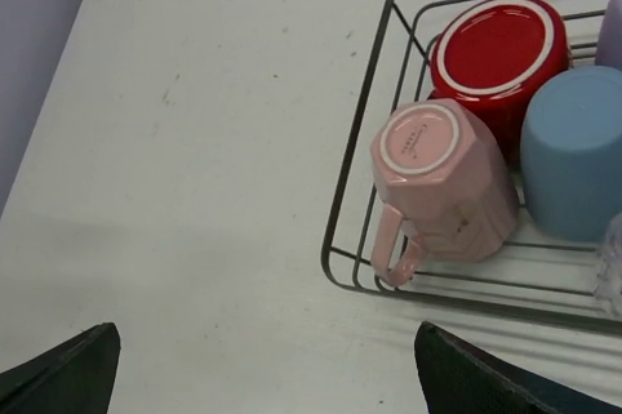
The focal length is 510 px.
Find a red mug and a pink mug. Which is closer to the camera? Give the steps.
Red mug: pixel (503, 47), depth ≈ 31.5 cm
Pink mug: pixel (440, 172), depth ≈ 28.5 cm
Comparison: 28.5 < 31.5
Closer to the camera: pink mug
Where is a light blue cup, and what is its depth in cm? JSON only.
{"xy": [589, 130], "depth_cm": 25.5}
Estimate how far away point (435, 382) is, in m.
0.128
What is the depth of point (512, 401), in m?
0.085
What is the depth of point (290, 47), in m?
0.571
